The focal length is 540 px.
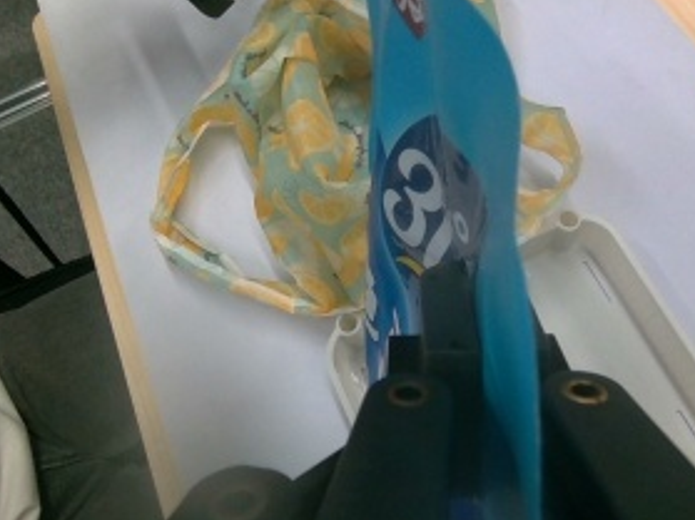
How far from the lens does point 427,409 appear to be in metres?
0.068

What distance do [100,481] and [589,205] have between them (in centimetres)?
49.3

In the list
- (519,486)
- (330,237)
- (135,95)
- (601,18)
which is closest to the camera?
(519,486)

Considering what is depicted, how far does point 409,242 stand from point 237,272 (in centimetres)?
26.8

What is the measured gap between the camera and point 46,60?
548mm

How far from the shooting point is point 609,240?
34.1cm

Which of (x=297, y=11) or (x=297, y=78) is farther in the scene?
(x=297, y=11)

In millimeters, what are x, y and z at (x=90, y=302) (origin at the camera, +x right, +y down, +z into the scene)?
(-249, 42, 565)

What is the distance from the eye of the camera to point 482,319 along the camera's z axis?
85 millimetres

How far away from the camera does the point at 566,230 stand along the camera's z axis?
0.345 metres

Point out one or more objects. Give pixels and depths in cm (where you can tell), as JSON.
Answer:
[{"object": "tray", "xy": [641, 312], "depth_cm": 33.6}, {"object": "pouch", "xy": [439, 162]}]

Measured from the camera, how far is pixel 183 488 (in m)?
0.372

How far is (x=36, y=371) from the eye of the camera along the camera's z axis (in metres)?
0.533

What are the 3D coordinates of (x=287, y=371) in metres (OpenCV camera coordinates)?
(-0.040, 0.078, 0.383)

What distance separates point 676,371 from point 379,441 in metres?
0.335

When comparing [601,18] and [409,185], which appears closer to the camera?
[409,185]

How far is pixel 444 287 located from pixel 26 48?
5.707ft

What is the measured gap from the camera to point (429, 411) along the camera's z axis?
0.222 feet
